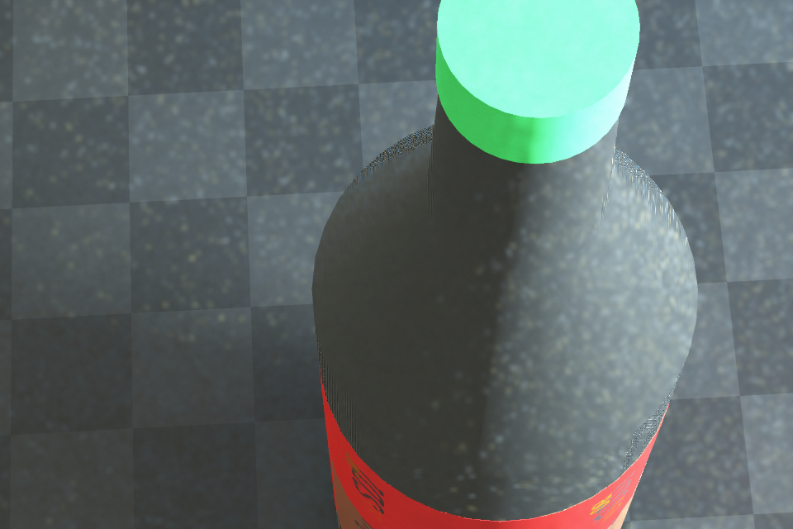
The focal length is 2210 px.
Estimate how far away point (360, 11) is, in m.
0.663
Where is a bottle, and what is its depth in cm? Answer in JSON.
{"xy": [504, 288], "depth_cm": 38.3}
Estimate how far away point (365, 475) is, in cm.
46.8
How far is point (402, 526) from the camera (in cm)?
48.3
